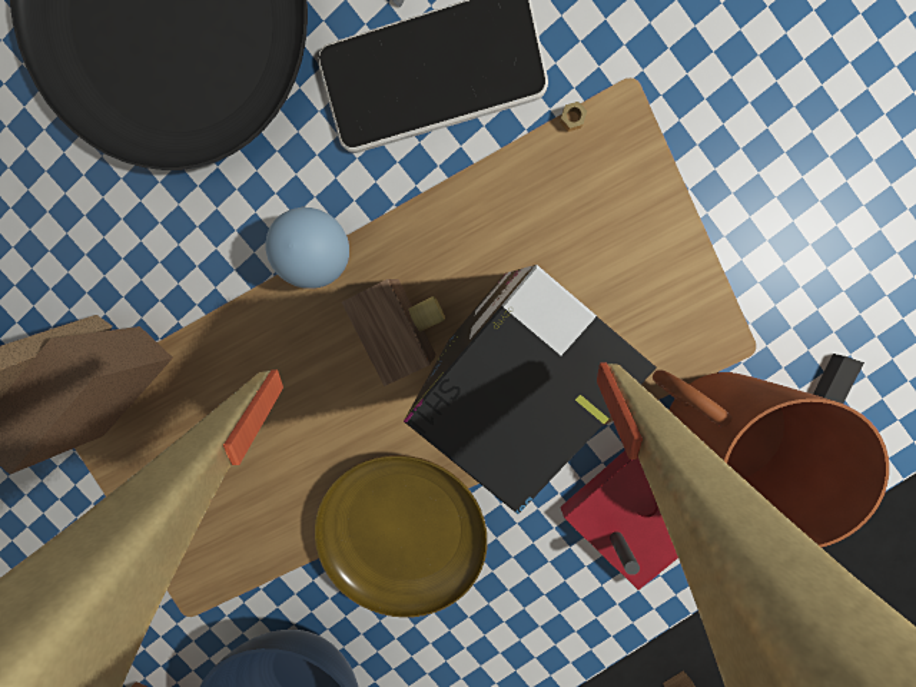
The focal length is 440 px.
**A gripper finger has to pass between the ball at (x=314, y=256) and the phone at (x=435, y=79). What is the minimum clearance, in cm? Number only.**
5.2

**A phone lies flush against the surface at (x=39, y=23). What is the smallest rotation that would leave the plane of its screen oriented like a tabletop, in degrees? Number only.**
21

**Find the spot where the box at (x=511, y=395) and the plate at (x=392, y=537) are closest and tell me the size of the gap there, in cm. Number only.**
7.9

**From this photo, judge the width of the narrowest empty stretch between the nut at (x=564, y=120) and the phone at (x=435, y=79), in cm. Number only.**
1.7

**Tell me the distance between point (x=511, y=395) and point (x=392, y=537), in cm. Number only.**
27.9

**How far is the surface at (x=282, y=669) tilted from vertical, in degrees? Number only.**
90

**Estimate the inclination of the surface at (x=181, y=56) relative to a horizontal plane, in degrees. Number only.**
0

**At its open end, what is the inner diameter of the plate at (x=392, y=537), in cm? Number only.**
13.8

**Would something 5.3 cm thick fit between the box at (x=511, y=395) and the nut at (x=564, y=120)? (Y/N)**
Y.

